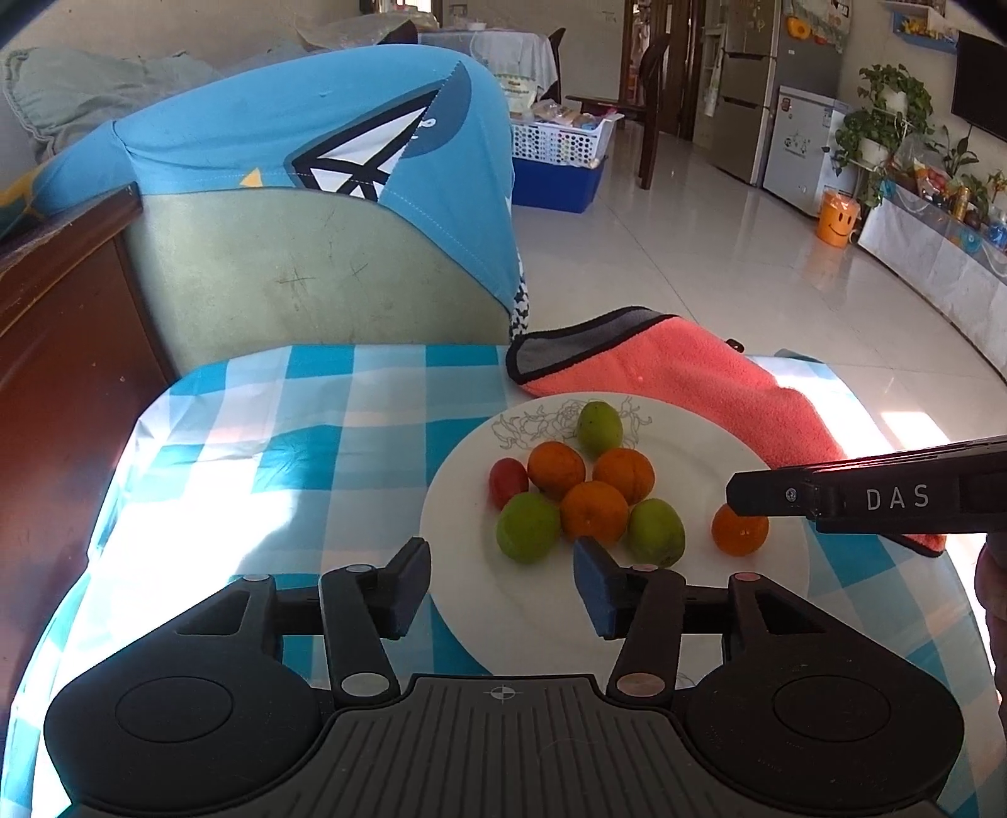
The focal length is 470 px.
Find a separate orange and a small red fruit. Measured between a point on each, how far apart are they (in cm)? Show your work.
Separate orange: at (740, 530), depth ≈ 21.2 cm
Small red fruit: at (508, 482), depth ≈ 24.1 cm
Difference in the image plane ≈ 11.9 cm
Depth difference = 24.1 - 21.2 = 2.9 cm
Straight-line distance = √(difference in the image plane² + depth difference²) = √(11.9² + 2.9²) = 12.2 cm
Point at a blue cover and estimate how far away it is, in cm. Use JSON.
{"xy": [275, 121], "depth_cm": 23.8}
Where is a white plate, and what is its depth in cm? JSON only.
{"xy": [710, 440], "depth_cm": 27.7}
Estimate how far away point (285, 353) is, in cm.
35.1
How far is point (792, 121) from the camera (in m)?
1.86
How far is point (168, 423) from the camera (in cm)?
30.6
